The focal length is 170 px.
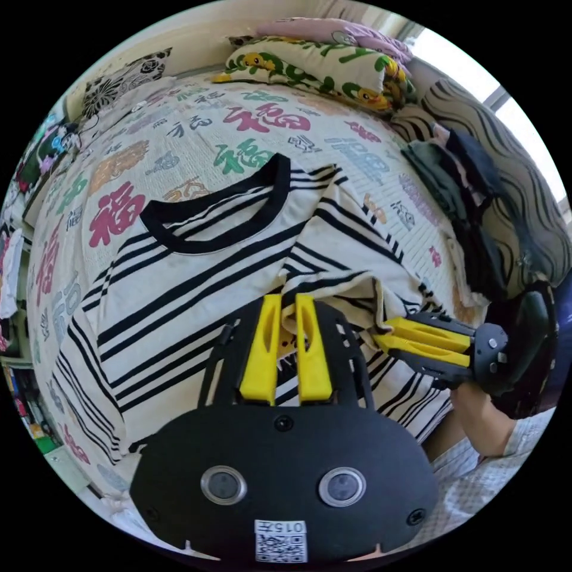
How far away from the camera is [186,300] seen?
201 millimetres

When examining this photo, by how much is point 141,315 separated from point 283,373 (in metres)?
0.217

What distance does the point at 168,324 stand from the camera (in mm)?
190

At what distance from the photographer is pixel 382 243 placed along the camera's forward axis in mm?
263

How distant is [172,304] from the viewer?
0.196 m

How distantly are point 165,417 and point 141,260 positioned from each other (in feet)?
0.774

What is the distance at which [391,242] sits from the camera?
28.8cm

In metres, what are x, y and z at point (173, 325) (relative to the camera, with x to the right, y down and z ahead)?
(-0.157, 0.046, 0.191)

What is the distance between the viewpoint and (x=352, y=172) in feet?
1.055

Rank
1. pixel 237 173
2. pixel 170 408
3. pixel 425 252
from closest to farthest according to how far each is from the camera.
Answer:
pixel 170 408 → pixel 237 173 → pixel 425 252

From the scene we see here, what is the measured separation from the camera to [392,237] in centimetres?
29.7

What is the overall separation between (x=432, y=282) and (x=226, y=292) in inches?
16.82

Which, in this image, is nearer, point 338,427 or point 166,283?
point 338,427

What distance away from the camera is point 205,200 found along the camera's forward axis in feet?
0.751

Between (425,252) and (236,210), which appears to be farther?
(425,252)

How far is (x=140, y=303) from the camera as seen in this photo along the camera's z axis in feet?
0.606

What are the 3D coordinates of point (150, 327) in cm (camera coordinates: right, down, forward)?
(-19.4, 5.1, 18.2)

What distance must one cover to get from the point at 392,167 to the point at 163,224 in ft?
2.096

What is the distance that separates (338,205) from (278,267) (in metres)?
0.150

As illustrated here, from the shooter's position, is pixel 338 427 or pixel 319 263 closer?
pixel 338 427

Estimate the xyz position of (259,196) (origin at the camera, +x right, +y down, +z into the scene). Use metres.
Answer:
(-0.047, -0.144, 0.232)

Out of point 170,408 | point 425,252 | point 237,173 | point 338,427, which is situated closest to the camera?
point 338,427

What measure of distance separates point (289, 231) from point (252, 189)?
9.7 centimetres
